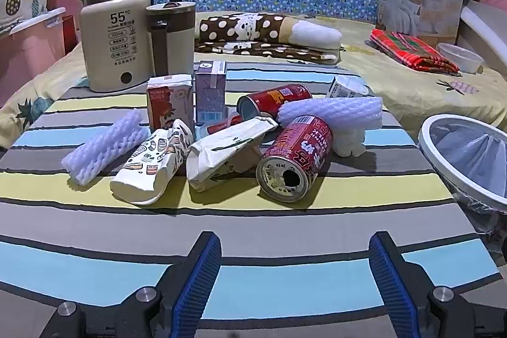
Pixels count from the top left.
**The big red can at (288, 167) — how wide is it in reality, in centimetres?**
4.5 cm

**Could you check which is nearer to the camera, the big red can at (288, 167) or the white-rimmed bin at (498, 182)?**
the big red can

